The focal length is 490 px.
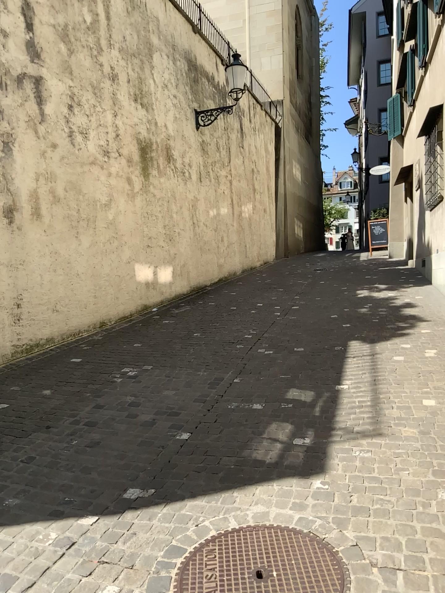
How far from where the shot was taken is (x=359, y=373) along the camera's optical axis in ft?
14.8

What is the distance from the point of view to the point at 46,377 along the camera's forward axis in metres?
5.00

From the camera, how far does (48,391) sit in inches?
179

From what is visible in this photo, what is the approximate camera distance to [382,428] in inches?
132

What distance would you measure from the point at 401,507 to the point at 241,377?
2430 millimetres

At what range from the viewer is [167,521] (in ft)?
8.23

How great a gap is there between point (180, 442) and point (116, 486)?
25.7 inches

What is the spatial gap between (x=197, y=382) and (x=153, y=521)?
7.28 ft

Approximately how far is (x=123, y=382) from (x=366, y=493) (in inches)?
110

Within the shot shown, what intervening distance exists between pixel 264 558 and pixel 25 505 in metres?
1.37

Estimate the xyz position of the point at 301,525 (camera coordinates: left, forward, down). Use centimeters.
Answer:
(-38, 239, 112)

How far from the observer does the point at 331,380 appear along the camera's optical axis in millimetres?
4438

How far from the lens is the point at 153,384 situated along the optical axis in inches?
185

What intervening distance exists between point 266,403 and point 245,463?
1.02 metres

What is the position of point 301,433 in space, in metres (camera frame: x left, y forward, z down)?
(-0.54, 3.41, 0.95)

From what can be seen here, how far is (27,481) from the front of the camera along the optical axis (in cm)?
295

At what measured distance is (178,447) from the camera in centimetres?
337

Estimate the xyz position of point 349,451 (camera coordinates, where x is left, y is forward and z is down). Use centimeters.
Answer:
(-78, 307, 97)
